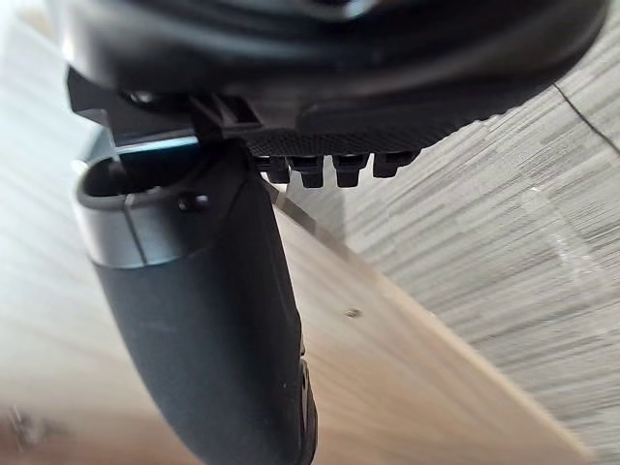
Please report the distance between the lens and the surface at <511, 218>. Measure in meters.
0.805
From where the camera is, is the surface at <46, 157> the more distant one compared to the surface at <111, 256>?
Yes.
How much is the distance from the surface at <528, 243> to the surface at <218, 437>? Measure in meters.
0.877
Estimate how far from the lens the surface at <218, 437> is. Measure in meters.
0.062
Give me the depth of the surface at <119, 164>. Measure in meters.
0.051
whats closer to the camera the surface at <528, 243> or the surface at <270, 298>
surface at <270, 298>
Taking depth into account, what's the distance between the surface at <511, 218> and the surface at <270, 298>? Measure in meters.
0.927
